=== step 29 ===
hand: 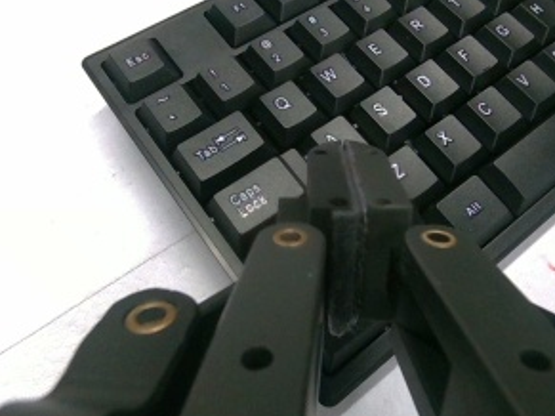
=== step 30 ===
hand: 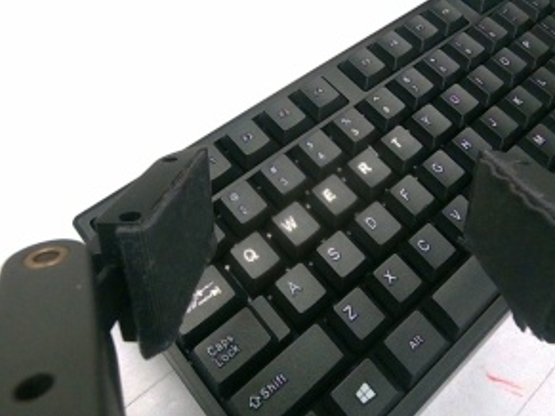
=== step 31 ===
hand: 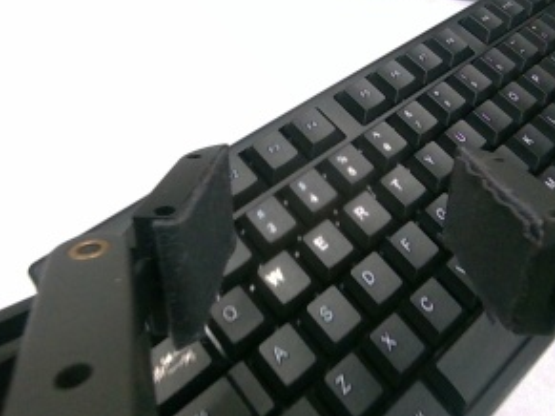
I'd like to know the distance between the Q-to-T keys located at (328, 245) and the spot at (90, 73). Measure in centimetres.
14.2 cm
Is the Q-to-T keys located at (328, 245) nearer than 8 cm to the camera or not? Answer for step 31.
No
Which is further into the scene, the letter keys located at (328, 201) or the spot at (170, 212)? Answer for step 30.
The letter keys located at (328, 201)
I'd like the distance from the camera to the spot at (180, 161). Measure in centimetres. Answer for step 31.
10.3 cm
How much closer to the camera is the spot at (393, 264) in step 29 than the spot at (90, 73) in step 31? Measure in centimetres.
12.6 cm
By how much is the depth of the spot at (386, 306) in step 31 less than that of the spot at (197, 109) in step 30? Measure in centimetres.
6.8 cm
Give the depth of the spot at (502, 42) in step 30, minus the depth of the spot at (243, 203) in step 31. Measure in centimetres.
4.6 cm
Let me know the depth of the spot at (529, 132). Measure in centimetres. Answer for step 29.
12.6 cm
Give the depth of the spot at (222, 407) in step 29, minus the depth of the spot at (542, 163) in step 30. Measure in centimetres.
-12.5 cm
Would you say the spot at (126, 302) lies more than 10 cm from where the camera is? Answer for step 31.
No
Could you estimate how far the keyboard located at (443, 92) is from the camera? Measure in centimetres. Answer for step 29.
12.6 cm
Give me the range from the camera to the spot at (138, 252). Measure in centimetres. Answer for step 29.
12.9 cm
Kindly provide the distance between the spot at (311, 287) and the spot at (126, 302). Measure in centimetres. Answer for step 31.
7.6 cm
